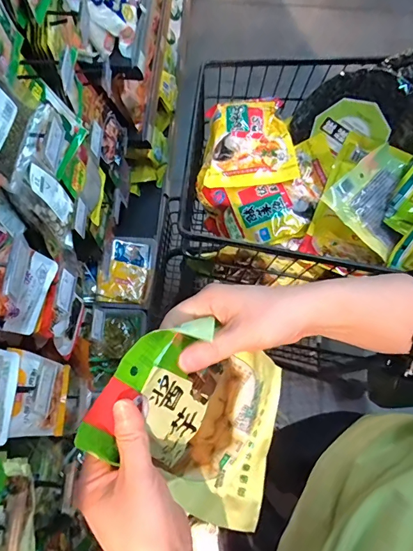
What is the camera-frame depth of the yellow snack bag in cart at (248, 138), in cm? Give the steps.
Edge pixels: (198, 175), (299, 175)
Real size across the view ≈ 18.5 cm
Apparent size = 299 - 198 = 101 px
Focal length ≈ 380 px
Distance = focal length · real size / apparent size = 380 · 18.5 / 101 = 69.6 cm
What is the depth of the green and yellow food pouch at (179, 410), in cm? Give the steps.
Edge pixels: (83, 416), (258, 522)
Real size across the view ≈ 16.8 cm
Apparent size = √((258 - 83)² + (522 - 416)²) = 205 px
Distance = focal length · real size / apparent size = 380 · 16.8 / 205 = 31.1 cm
